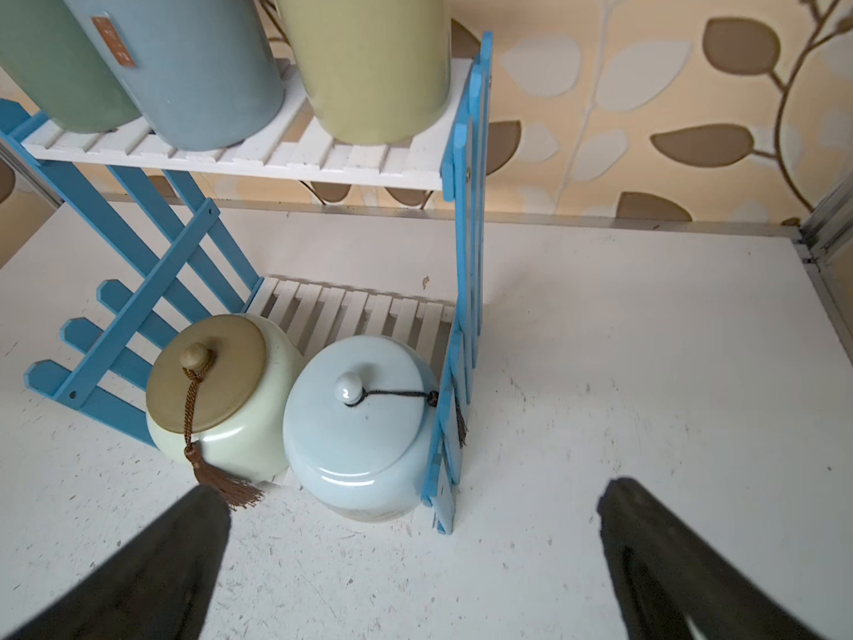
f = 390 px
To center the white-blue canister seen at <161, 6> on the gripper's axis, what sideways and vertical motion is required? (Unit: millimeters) It's 105 mm to the left and 114 mm up in the gripper's frame.
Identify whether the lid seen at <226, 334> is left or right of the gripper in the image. Pretty sure it's left.
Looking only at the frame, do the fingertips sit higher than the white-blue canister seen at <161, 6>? No.
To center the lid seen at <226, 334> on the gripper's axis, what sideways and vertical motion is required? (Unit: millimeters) Aligning the claw with the lid seen at <226, 334> in the gripper frame takes 154 mm to the left and 91 mm down.
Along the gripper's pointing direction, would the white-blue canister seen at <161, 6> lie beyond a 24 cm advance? No.
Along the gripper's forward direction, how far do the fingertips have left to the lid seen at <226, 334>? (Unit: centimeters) 21.2 cm or so.
